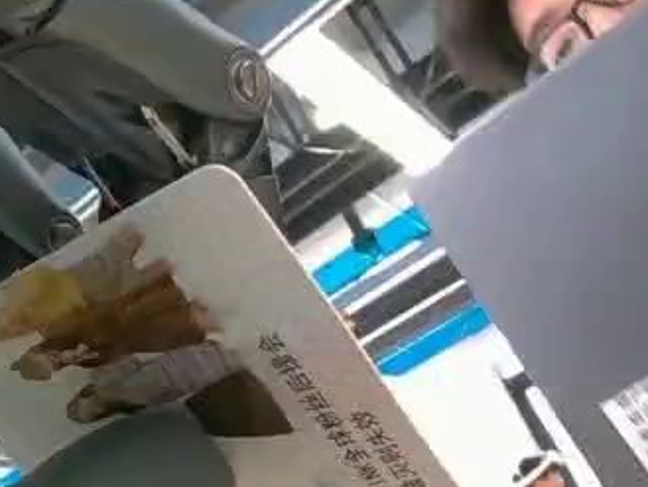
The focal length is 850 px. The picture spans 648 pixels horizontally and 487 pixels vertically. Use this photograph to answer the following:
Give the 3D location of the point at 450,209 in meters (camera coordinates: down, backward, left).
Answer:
(-0.010, -0.284, -0.039)

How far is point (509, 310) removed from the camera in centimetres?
27.7

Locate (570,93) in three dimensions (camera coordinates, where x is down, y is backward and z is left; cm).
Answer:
(-4.4, -26.9, -7.2)

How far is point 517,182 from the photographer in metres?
0.28

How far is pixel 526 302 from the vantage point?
0.28 meters

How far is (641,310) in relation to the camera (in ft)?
0.86

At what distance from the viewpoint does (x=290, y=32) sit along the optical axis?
274.9 cm

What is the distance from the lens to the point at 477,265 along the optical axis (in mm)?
280

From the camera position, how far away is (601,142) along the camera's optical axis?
10.46 inches

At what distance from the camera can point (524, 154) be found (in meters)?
0.27

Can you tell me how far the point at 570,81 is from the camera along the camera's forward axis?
269 mm
